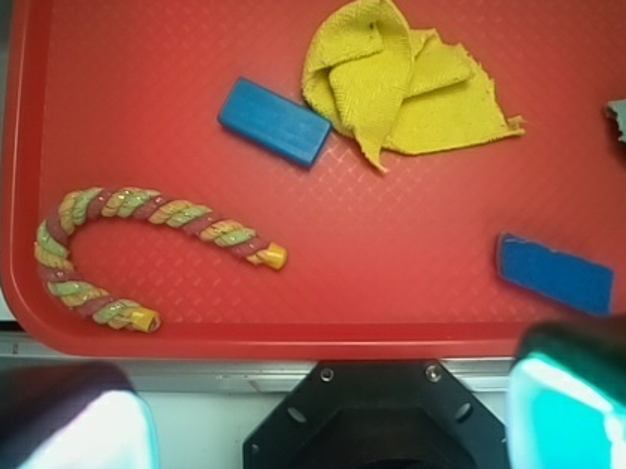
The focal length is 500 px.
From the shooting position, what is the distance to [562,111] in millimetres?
295

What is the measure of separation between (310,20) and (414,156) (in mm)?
106

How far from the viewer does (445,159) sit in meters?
0.296

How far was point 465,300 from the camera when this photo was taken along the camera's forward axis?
293mm

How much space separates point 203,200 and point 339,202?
3.20 inches

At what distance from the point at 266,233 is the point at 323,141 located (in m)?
0.064

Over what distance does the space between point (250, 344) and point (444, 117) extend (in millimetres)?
175

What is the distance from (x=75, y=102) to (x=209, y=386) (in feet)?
0.629

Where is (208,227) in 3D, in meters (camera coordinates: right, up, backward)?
(-0.061, 0.004, -0.290)

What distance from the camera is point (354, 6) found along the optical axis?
279 millimetres

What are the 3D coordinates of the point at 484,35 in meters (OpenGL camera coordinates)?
(0.107, 0.124, -0.296)

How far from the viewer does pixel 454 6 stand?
0.973 ft

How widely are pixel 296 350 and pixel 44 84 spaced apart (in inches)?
8.85

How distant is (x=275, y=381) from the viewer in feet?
0.964

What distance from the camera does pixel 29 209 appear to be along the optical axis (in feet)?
0.967

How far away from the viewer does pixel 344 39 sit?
0.284 meters

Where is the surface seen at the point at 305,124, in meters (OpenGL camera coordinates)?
(-0.005, 0.064, -0.288)

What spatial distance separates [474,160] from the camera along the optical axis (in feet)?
0.970
